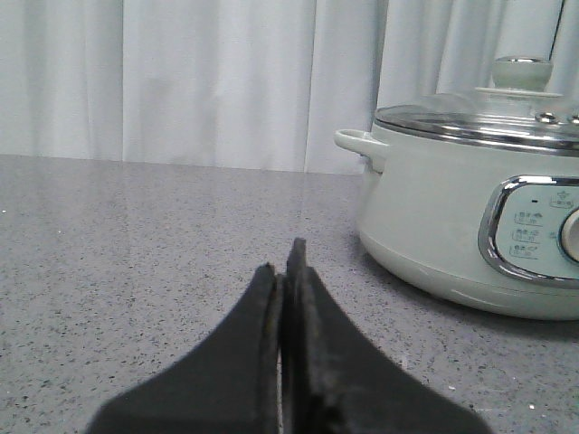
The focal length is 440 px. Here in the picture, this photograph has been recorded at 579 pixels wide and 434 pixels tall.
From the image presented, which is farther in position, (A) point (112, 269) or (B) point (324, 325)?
(A) point (112, 269)

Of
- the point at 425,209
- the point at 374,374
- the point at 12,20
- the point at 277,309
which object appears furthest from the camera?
the point at 12,20

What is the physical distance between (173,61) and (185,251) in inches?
16.41

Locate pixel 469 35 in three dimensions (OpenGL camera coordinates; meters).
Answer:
(0.297, 0.268, -0.743)

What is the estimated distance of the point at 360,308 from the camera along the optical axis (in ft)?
1.112

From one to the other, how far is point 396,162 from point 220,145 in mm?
479

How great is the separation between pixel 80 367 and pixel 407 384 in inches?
9.66

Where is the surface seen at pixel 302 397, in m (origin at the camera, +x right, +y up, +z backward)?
(0.002, -0.034, -0.075)

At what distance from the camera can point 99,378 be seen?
24.8cm

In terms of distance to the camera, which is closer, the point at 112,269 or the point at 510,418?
the point at 510,418

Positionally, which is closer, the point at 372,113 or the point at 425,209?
the point at 425,209

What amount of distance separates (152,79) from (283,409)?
2.323 feet

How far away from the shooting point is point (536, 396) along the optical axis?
0.256 meters

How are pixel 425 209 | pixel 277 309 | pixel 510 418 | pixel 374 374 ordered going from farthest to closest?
1. pixel 425 209
2. pixel 510 418
3. pixel 277 309
4. pixel 374 374

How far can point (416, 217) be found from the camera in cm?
33.4

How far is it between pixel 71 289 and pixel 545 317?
350mm

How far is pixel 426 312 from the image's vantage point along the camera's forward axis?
341 millimetres

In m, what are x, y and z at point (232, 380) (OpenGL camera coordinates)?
(-0.008, -0.027, -0.065)

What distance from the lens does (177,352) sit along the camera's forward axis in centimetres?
27.4

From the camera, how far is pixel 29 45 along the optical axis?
705 millimetres

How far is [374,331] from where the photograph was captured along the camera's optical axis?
0.310 m

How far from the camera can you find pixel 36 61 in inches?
28.09

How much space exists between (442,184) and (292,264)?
21.7cm
